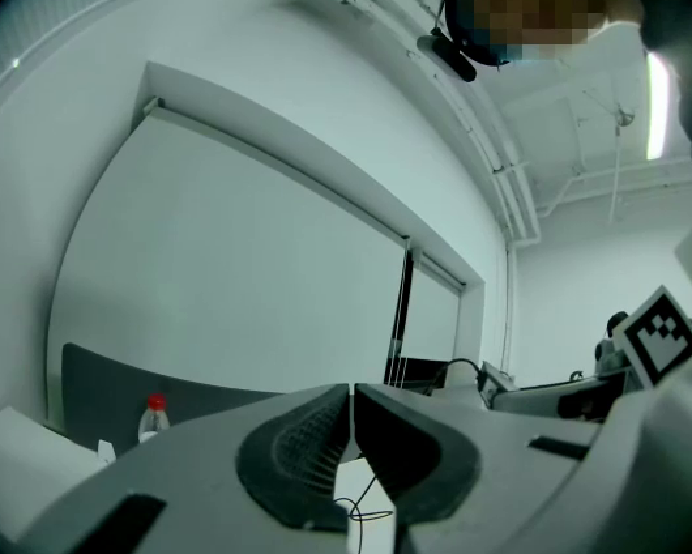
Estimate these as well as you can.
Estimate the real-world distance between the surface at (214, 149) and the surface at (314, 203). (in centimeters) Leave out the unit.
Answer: 40.2
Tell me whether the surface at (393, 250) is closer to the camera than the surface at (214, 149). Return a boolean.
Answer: false
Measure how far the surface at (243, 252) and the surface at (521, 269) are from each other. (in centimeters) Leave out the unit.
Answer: 313.2
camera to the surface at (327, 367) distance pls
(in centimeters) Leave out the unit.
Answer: 68.1
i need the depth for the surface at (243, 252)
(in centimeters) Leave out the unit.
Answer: 56.3
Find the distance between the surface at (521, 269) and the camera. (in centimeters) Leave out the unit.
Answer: 214.8
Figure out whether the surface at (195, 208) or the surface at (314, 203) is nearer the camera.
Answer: surface at (195, 208)
